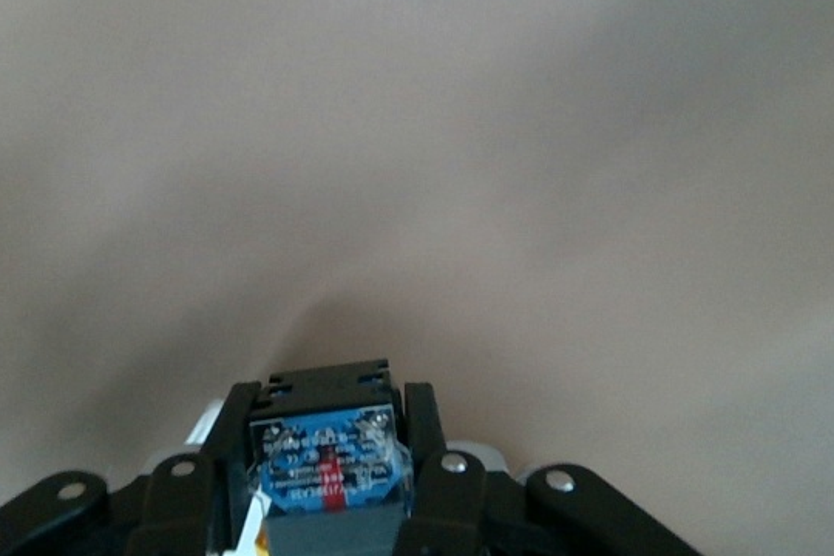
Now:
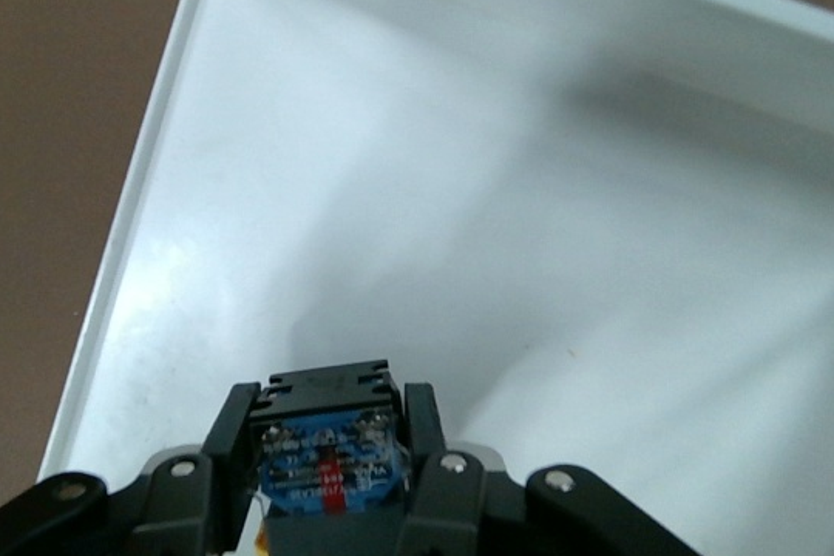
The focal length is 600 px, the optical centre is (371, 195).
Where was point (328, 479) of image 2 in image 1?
moved
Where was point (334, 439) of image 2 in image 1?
moved
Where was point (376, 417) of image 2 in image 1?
moved
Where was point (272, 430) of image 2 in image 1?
moved
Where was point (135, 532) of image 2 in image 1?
on the gripper
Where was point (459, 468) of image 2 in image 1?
on the gripper
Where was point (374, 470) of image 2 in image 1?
moved
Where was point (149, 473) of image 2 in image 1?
on the gripper
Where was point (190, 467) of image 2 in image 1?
on the gripper
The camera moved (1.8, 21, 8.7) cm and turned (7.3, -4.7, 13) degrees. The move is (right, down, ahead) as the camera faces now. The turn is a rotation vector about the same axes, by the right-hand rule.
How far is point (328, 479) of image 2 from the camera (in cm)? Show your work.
Same point in image 1: it moved, so can't triangulate
Depth by eye ≈ 13.1 cm
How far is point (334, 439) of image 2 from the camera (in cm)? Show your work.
Same point in image 1: it moved, so can't triangulate
Depth by eye ≈ 13.2 cm
